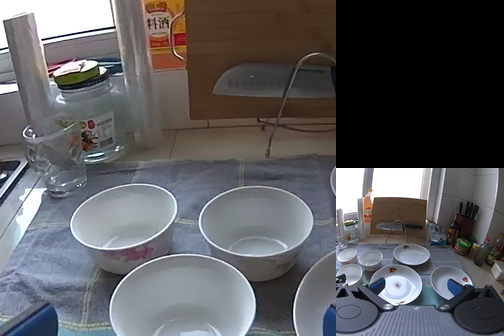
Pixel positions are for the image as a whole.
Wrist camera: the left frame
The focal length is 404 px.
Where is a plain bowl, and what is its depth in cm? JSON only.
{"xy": [256, 232], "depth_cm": 44.1}
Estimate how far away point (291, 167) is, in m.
0.558
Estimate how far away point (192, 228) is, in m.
0.467
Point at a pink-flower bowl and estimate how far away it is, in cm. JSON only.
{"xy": [123, 227], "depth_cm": 45.5}
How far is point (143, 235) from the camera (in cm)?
45.6
